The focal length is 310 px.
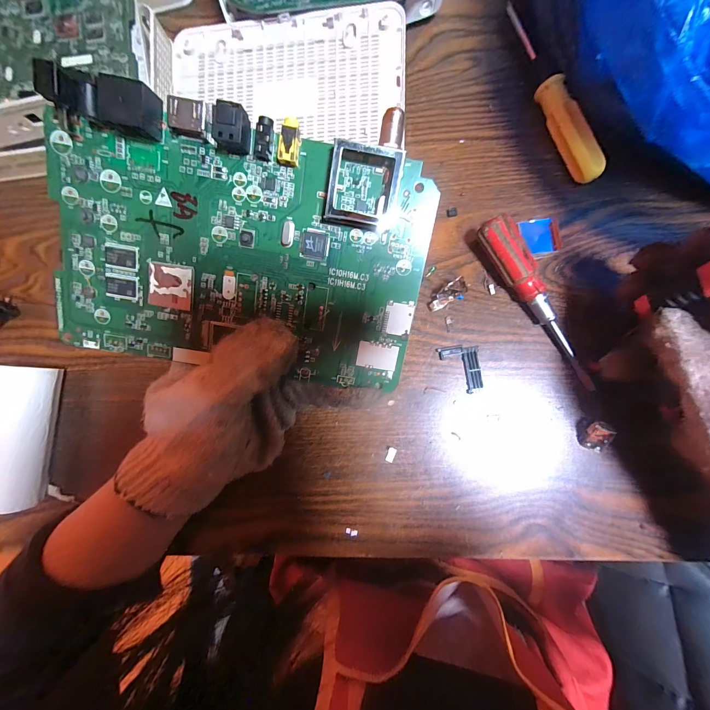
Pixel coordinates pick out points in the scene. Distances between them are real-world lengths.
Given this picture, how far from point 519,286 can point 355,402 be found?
6.20 inches

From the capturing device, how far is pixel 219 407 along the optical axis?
0.136 m

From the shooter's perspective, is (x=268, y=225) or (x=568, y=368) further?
(x=568, y=368)

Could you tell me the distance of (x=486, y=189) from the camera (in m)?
0.247

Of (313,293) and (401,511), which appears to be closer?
(313,293)

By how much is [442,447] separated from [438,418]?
0.021m

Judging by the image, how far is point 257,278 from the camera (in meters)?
0.142

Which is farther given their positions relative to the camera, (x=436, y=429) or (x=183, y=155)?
(x=436, y=429)

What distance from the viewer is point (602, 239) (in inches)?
9.35

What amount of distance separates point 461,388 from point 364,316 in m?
0.125

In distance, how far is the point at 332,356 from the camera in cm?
15.2

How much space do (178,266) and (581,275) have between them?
0.270 meters

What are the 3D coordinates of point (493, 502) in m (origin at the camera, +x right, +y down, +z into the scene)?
(0.102, 0.108, 0.227)

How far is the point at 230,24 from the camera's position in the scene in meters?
0.233

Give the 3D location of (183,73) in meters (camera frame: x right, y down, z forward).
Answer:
(-0.132, -0.216, 0.238)

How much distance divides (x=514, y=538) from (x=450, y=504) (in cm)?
5.0

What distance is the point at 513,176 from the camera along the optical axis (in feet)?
0.807

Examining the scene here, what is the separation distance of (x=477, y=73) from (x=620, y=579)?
628 mm

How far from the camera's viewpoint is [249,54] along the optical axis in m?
0.234

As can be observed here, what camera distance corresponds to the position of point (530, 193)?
9.64 inches

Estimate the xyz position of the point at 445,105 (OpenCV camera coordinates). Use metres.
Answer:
(0.075, -0.207, 0.258)
